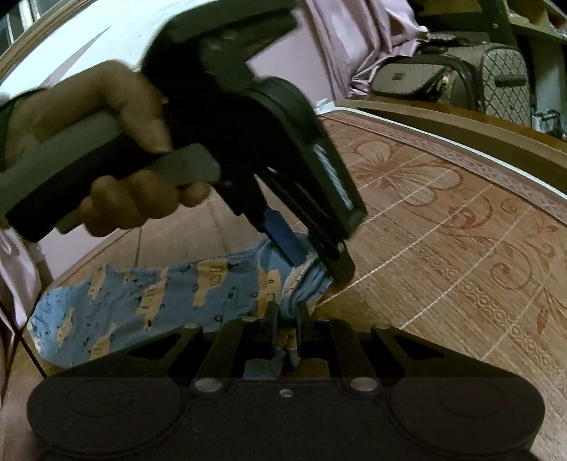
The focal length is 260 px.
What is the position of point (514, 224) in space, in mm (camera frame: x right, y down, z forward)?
(220, -19, 187)

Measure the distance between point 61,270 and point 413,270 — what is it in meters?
0.826

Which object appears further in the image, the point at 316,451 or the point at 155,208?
the point at 155,208

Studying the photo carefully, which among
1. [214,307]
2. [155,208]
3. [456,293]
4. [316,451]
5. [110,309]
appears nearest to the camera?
[316,451]

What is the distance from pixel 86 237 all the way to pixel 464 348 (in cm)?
76.7

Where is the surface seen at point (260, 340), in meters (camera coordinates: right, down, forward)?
(-0.010, 0.034, 0.090)

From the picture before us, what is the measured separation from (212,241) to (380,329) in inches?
11.23

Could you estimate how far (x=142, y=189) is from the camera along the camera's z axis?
111 mm

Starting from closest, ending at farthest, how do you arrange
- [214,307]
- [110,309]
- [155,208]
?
[155,208]
[214,307]
[110,309]

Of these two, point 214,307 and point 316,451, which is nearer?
point 316,451

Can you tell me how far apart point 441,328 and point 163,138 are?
0.205 meters

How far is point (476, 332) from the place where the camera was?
0.474 ft

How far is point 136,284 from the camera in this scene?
0.330 metres

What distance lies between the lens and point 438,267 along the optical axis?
197mm

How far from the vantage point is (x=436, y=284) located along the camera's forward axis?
186 mm

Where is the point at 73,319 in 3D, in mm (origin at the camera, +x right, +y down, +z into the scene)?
(-371, 129, 332)

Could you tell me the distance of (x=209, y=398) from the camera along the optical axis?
50 millimetres

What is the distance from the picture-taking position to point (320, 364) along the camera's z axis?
0.174m

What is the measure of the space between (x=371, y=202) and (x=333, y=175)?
0.184 metres

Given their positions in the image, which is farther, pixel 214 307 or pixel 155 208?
pixel 214 307

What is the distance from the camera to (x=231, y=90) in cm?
9.7

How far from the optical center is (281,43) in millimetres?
494

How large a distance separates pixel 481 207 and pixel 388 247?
0.116m
